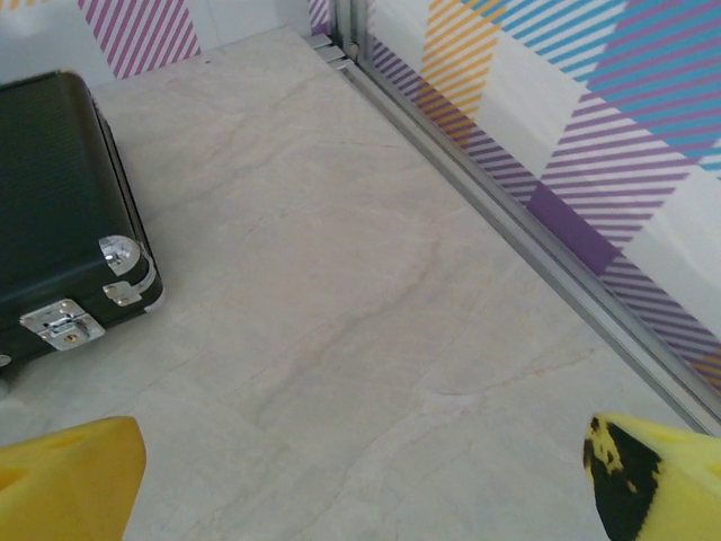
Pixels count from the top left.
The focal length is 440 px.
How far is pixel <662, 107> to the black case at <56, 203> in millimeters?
361
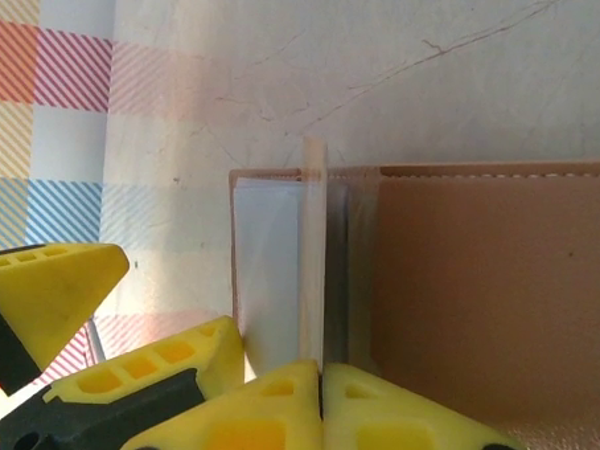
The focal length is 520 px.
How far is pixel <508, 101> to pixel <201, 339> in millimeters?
116
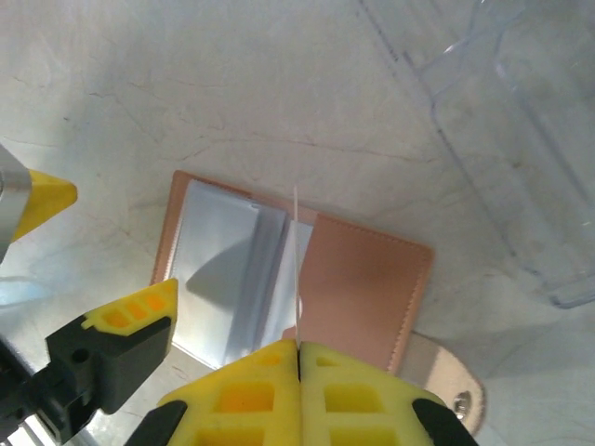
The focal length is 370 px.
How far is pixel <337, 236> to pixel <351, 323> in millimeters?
44
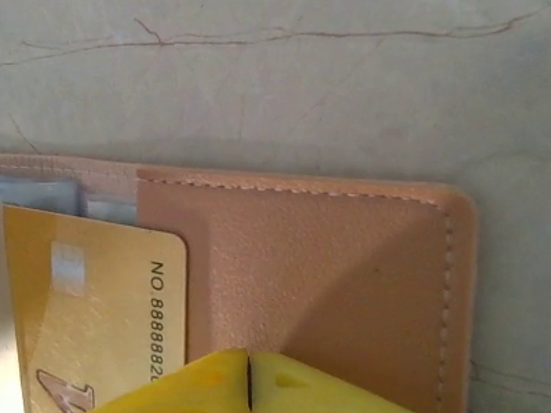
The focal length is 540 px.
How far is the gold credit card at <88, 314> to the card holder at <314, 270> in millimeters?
52
